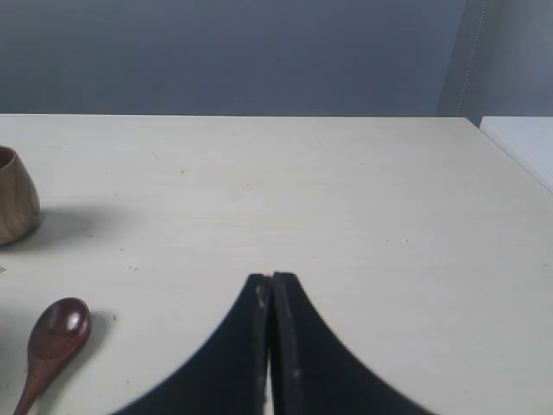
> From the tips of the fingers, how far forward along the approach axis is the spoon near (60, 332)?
About 15.3 centimetres.
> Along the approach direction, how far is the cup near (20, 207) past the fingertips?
About 26.0 centimetres.
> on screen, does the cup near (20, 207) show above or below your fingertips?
Above.
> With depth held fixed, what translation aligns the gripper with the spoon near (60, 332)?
Left by 15.1 centimetres and down by 13.1 centimetres.
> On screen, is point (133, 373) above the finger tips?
No.
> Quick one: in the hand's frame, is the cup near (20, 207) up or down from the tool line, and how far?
Down by 7.9 centimetres.
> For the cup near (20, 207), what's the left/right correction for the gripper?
Left by 22.7 centimetres.
